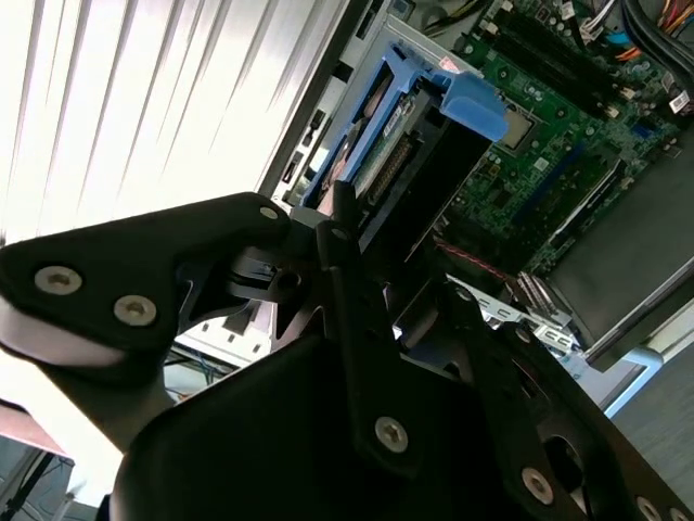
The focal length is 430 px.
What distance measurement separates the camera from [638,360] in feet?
1.914

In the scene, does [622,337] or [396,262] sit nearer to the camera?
[396,262]

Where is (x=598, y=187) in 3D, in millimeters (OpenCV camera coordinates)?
(236, -66, 399)

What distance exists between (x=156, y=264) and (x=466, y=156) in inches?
3.75

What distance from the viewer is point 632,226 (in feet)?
1.451

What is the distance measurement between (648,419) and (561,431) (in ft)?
7.794

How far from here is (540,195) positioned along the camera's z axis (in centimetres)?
46.5

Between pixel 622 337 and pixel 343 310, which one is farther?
pixel 622 337

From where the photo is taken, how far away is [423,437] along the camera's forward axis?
0.227ft

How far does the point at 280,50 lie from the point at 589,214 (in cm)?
38.1

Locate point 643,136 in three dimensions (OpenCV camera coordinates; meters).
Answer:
(0.307, -0.126, 0.438)

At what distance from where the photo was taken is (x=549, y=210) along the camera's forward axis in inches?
17.48

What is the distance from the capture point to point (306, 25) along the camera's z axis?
0.417 m

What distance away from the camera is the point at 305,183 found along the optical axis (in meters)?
0.322

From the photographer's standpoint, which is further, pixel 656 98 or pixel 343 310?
pixel 656 98

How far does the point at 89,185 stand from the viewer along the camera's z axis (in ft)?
1.671

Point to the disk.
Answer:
[396,147]

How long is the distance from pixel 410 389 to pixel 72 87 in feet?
1.721
